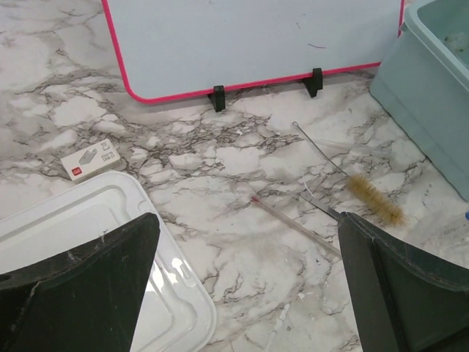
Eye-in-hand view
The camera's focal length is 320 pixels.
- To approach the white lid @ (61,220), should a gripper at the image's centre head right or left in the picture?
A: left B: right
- A: left
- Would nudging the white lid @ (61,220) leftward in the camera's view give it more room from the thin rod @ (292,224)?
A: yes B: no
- A: yes
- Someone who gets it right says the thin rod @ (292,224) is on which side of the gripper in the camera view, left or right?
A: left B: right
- B: right
